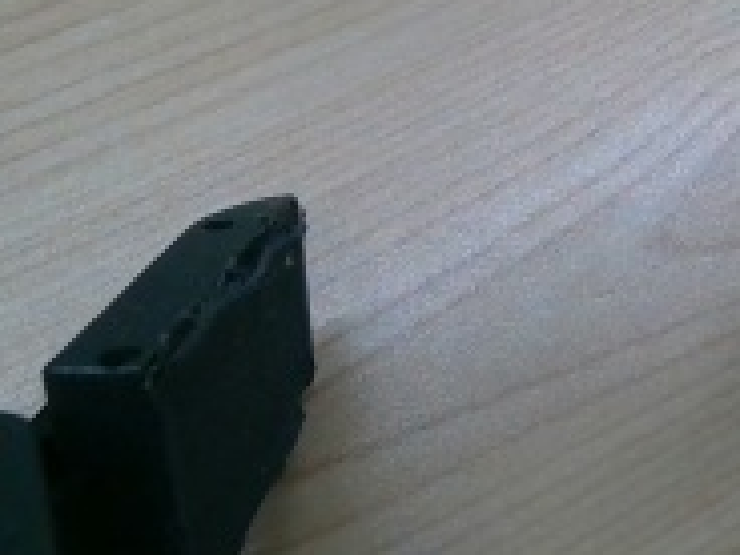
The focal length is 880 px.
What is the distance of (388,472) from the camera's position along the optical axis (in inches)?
4.11

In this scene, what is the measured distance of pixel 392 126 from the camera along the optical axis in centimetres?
12.5

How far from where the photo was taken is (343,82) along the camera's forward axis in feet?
0.42

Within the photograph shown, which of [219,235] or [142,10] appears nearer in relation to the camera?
[219,235]

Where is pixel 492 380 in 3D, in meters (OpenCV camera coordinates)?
(0.015, 0.013, 0.108)

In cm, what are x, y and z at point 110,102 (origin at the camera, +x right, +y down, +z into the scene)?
(-3.6, -2.5, 13.1)

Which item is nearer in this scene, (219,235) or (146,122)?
(219,235)

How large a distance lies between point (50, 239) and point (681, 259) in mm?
83

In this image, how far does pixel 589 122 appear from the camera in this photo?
122 mm

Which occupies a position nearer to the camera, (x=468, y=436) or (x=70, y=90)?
(x=468, y=436)

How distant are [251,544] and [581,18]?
0.09 metres

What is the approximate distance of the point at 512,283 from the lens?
112 mm

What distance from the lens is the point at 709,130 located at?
0.12m

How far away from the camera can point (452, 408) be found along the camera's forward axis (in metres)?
0.11

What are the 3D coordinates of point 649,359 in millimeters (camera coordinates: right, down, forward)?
(35, 10, 106)

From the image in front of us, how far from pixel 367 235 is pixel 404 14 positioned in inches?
1.52

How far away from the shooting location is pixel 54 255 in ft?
0.40

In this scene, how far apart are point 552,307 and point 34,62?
84 millimetres

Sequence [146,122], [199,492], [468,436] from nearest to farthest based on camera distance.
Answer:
[199,492] → [468,436] → [146,122]

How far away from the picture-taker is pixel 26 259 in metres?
0.12

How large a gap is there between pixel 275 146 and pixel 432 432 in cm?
4.6

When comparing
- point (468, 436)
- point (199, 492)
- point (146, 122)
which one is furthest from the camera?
point (146, 122)

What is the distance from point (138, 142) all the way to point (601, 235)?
0.07 meters
